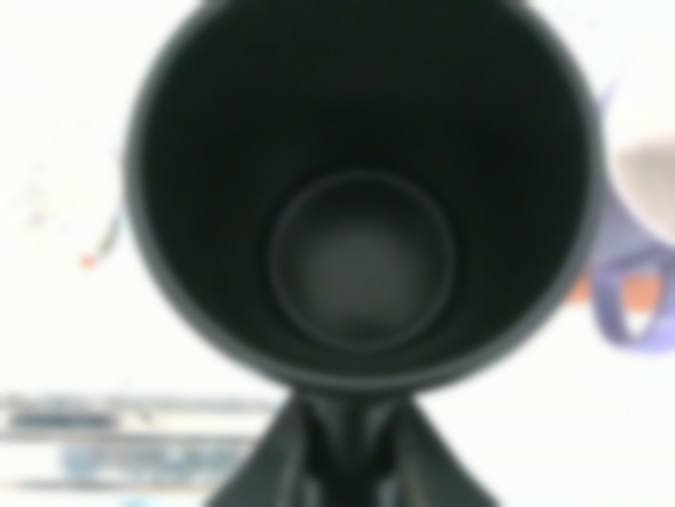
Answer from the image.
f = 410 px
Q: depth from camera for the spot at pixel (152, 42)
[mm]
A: 273
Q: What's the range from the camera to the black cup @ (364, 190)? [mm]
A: 131
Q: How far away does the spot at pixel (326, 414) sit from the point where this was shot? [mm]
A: 87
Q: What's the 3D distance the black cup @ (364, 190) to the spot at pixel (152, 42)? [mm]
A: 229
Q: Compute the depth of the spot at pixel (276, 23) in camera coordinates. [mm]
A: 83
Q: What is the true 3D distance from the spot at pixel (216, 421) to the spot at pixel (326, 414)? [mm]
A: 164
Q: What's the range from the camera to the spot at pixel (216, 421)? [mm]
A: 226
